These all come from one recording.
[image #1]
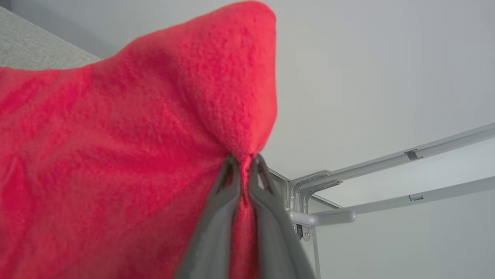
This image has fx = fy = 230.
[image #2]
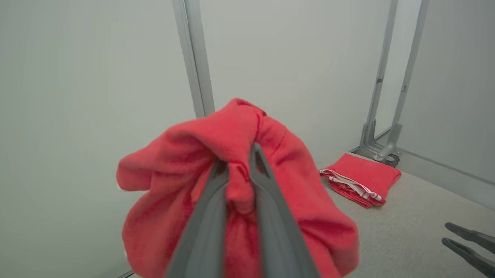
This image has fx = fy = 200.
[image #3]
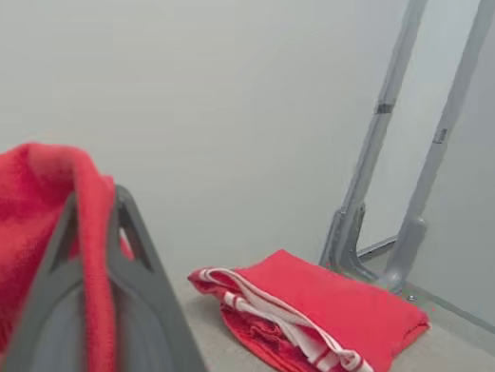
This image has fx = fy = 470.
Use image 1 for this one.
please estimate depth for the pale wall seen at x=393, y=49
That's 46 cm.
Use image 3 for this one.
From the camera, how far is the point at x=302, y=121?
Roughly 106 cm from the viewpoint.
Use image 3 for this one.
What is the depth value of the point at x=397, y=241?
Its depth is about 138 cm.
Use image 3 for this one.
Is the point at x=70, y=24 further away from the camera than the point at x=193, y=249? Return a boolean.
false
